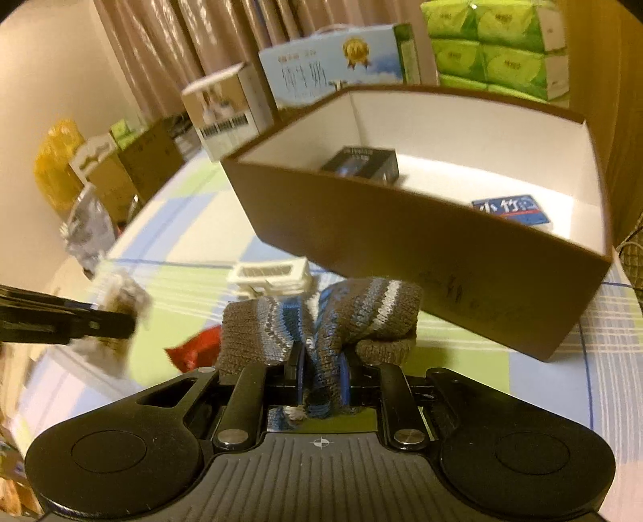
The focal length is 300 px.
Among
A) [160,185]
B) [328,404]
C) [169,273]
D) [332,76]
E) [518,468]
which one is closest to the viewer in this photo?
[518,468]

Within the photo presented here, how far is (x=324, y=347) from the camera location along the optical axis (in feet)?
0.379

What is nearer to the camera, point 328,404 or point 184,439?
point 184,439

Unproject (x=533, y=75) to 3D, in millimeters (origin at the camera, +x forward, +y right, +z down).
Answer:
(293, 325, -310)

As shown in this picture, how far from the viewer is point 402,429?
0.193 feet

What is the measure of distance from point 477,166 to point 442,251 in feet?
0.831

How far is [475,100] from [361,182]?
0.797 ft

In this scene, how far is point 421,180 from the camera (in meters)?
0.369

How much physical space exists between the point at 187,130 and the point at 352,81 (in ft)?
4.022

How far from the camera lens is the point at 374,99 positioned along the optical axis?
37.6 centimetres

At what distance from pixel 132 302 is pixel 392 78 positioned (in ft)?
1.563

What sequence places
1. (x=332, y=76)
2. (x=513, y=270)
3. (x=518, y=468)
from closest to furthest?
(x=518, y=468) → (x=513, y=270) → (x=332, y=76)

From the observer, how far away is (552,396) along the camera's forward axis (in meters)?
0.162

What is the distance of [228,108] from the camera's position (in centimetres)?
51.0

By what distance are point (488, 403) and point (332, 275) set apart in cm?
24.5

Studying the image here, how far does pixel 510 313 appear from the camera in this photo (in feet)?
0.576

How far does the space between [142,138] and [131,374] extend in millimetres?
1193

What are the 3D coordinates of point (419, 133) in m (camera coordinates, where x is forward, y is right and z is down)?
(0.374, 0.139, -0.204)

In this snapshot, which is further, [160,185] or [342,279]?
[160,185]

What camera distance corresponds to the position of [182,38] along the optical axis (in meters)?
1.063

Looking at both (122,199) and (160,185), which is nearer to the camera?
(122,199)

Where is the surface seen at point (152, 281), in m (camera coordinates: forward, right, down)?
(0.385, -0.242, 0.005)

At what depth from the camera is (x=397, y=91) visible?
0.344 metres
